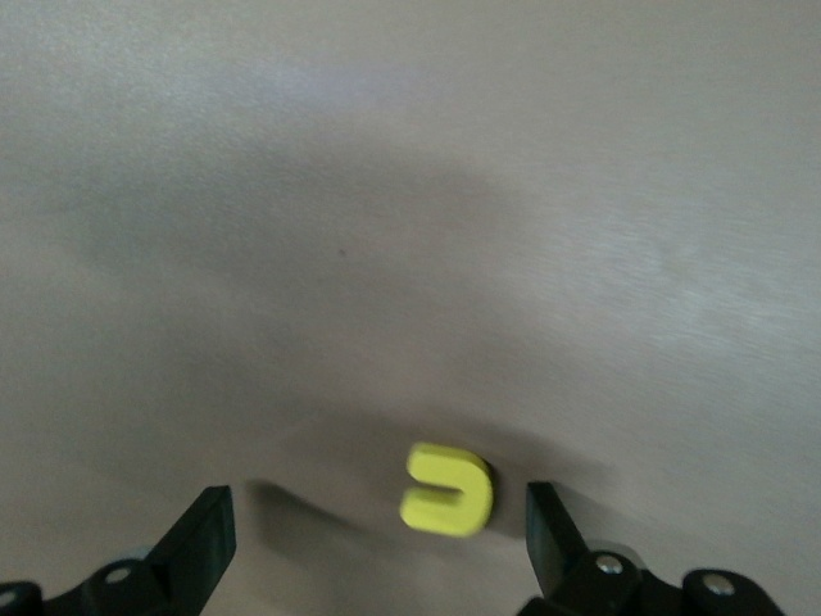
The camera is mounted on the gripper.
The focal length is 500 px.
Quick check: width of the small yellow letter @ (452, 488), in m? 0.023 meters.
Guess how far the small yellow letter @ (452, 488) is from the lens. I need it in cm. 14.6 centimeters.
